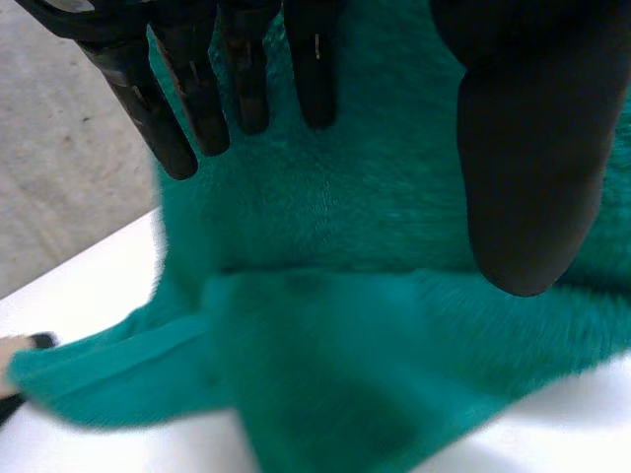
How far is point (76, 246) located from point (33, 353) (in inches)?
12.98

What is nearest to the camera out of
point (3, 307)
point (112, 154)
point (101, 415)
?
point (101, 415)

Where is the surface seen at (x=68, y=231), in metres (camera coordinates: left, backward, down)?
(0.370, -0.574, -0.013)

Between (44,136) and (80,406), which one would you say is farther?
(44,136)

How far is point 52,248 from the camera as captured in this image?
56.2cm

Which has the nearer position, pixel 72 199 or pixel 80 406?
pixel 80 406

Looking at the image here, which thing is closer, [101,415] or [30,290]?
[101,415]

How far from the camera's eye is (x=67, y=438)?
0.245m

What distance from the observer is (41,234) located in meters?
0.550

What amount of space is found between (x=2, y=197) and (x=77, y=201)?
0.291ft

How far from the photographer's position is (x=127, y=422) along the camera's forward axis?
24.5 cm

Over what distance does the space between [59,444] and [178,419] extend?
0.258 ft

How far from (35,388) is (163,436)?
118 millimetres

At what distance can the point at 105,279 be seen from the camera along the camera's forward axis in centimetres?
47.8

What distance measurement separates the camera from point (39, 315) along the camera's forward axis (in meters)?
0.448

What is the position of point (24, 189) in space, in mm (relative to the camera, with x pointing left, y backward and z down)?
(404, -530, -69)

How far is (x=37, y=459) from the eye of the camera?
0.772ft

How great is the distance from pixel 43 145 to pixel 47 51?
0.129 metres

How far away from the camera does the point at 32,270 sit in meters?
0.545

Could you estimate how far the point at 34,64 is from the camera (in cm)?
52.3

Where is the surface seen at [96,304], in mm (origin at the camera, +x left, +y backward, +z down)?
(247, -431, 72)

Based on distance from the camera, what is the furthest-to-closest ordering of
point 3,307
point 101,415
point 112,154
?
1. point 112,154
2. point 3,307
3. point 101,415

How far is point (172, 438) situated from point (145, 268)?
0.926 feet
